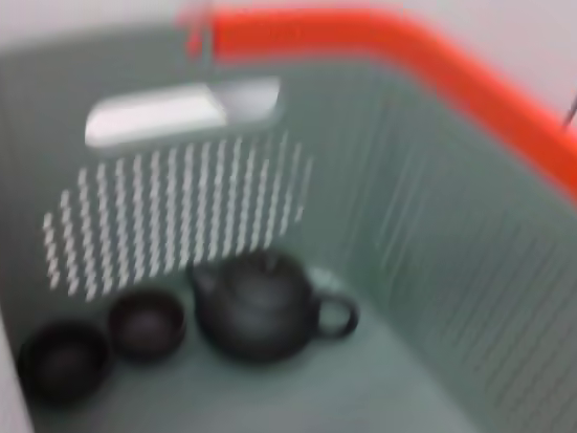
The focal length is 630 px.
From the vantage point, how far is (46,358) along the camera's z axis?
36.7 cm

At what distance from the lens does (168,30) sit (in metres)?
0.309

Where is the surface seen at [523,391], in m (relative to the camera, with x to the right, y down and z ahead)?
(0.131, 0.098, 0.352)

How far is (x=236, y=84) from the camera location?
34.8 cm

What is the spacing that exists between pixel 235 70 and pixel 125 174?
0.082 meters

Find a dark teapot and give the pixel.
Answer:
[266,305]

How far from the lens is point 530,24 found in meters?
0.331

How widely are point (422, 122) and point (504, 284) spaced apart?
0.102 metres

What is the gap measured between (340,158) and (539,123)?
0.441 ft

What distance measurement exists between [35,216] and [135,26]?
0.358 ft

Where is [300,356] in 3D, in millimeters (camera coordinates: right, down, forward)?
(8, 92, 412)

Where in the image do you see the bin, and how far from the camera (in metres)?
(418, 247), 0.395 metres

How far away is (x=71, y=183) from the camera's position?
33.3cm

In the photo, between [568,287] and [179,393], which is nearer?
[568,287]

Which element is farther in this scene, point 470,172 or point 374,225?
point 374,225

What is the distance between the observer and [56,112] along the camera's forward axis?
0.301m

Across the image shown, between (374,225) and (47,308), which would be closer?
(47,308)

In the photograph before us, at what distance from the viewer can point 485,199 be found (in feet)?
1.118

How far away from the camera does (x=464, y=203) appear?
0.354m
